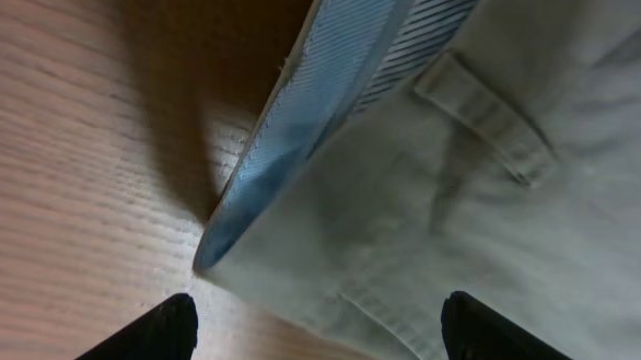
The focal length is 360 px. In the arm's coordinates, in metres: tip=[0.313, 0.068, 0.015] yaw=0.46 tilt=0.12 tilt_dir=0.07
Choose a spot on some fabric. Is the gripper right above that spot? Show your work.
Fabric: pixel (482, 190)
Spot straight below the gripper: (309, 249)
Gap right in the picture ≈ 0.055 m
Gap up in the picture ≈ 0.021 m
Picture right, in the arm's axes = (cos(yaw), sin(yaw)) = (cos(0.46), sin(0.46)) = (0.896, 0.444)
Picture up, in the arm's axes = (-sin(yaw), cos(yaw)) = (-0.444, 0.896)
Move = gap right × picture right + gap up × picture up = 0.055 × (0.896, 0.444) + 0.021 × (-0.444, 0.896) = (0.040, 0.043) m
Goal = tip + move = (0.313, 0.068) + (0.040, 0.043) = (0.353, 0.111) m
Distance to move = √(0.040² + 0.043²) = 0.059 m
Lined up (within 0.02 m)? 0.059 ≥ 0.02, so no
